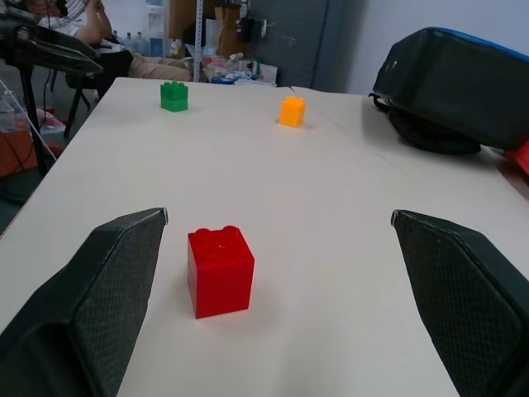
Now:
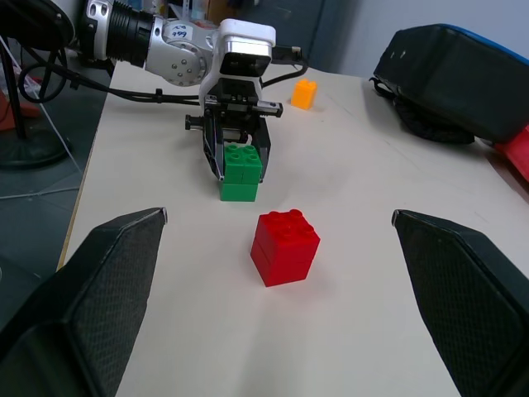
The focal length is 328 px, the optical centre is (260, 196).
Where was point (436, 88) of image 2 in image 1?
[429, 95]
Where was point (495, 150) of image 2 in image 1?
[507, 159]
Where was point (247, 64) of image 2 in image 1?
moved
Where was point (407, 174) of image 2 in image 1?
[398, 187]
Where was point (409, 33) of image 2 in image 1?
[401, 43]
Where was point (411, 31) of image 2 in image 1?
[403, 41]
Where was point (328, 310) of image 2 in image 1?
[268, 347]
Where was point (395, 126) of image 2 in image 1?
[393, 140]
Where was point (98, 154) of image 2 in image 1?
[50, 178]
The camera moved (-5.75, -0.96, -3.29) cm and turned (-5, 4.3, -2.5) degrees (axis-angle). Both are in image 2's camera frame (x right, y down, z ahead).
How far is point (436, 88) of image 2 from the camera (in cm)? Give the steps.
Match in image 1: (429, 95)
Lens distortion: small
Corrected for the turn = (429, 95) rotated by (5, -4.3, 2.5) degrees = (408, 74)
Disparity in x = 408 − 436 = -28 px
Pixels from centre = 408 − 260 = 148 px
Depth = (focal length × move right − pixels from centre × move ahead) / disparity = (328 × (-5.75) − 148 × (-3.29)) / (-28) = (-1886 − (-486.92)) / (-28) = -1399.08 / (-28) = 50.0 cm
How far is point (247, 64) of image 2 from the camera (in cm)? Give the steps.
Match in image 1: it moved, so can't triangulate
Depth by eye ≈ 28.8 cm
